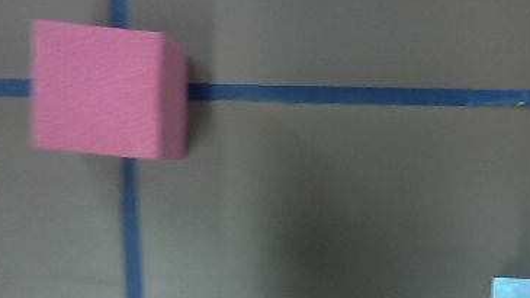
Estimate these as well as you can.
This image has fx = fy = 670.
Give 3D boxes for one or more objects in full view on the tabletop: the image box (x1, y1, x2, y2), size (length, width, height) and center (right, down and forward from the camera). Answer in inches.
- pink cube: [32, 20, 187, 160], [2.8, 2.6, 2.9], [-3.2, -1.1, 15.6] in

